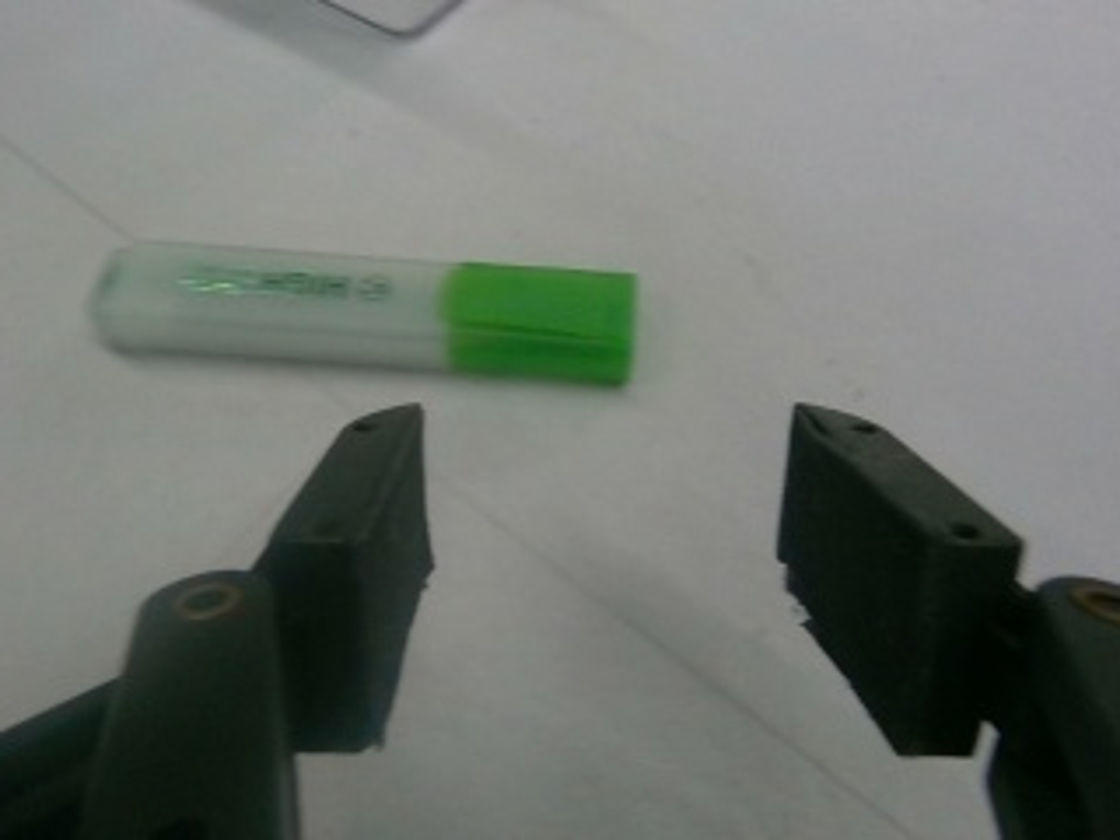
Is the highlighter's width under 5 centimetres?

Yes.

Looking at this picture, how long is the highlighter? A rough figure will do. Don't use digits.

Twelve centimetres.

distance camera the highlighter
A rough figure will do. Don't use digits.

Sixteen centimetres.

